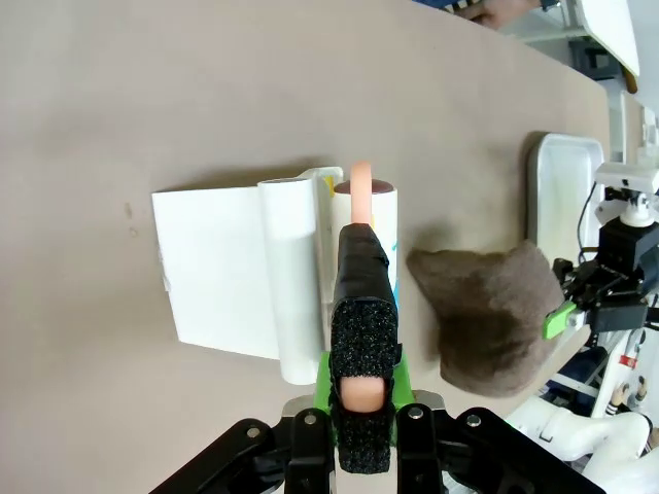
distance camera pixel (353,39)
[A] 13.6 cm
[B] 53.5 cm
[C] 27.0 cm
[C] 27.0 cm
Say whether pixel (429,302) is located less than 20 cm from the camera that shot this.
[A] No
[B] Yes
[A] No
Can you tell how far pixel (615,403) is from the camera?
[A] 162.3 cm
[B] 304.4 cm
[A] 162.3 cm
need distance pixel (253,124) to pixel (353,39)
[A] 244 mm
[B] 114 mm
[B] 114 mm
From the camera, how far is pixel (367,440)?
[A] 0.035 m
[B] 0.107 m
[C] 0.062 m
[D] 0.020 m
[B] 0.107 m
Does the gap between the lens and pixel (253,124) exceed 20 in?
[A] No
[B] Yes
[A] No
